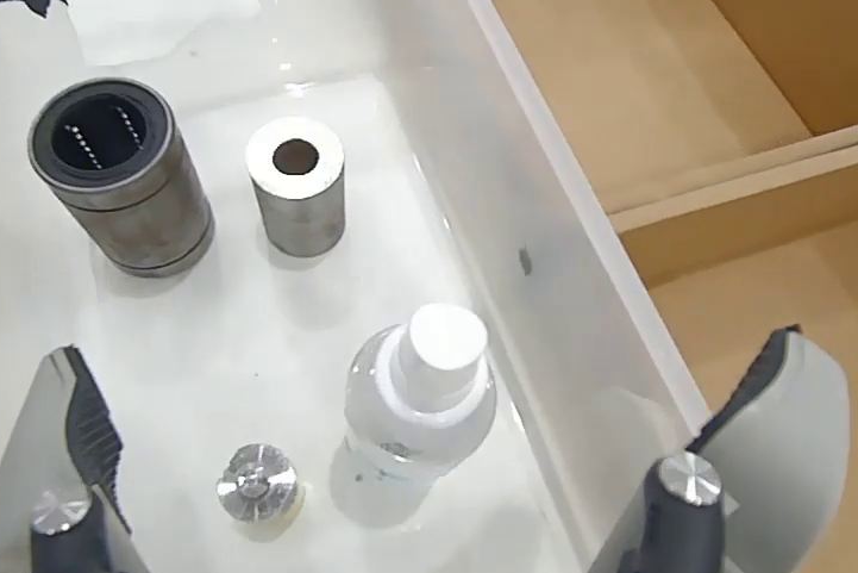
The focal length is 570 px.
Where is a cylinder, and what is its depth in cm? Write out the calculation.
Location: (105, 143)
Edges: (77, 219), (180, 134)
Span in the image = sqrt((180 - 77)**2 + (219 - 134)**2) = 134 px
Actual span ~ 4.9 cm
Depth = focal length * actual span / span in the image = 570 * 4.9 / 134 = 20.8 cm
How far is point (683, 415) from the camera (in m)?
0.14
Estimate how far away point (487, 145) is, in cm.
21.8
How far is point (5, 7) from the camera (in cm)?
21.7
